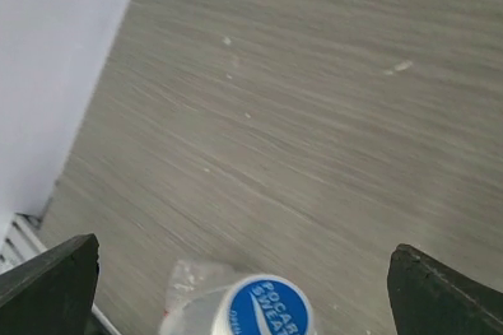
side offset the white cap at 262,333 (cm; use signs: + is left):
-0.7
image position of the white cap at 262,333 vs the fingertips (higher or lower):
lower
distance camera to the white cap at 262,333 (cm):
15.0
